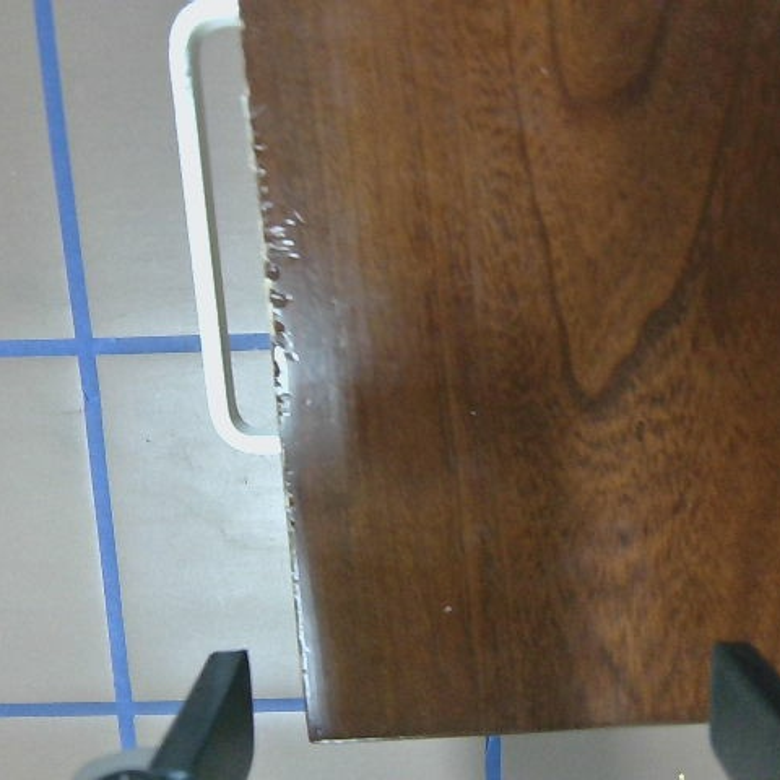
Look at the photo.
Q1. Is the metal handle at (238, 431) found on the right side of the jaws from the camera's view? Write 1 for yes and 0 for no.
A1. 0

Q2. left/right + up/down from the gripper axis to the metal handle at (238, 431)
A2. 3.3 in left / 1.1 in up.

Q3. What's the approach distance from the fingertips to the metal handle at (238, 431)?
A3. 5.4 in.

